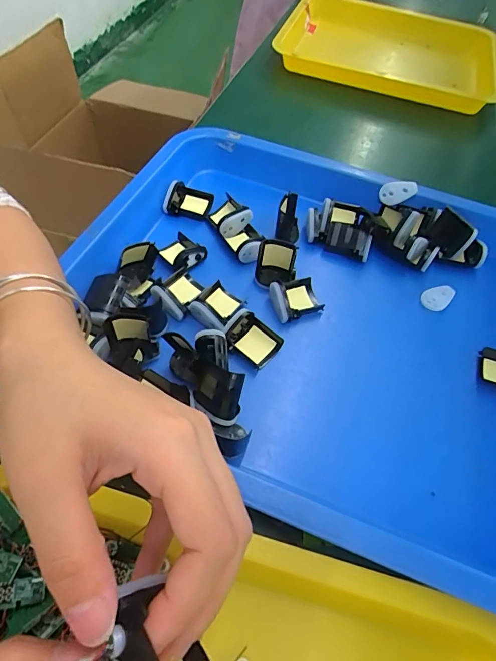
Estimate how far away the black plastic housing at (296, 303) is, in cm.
34.2
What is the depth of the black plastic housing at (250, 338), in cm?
31.6
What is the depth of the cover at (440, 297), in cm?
35.8
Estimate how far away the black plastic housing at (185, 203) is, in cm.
39.5
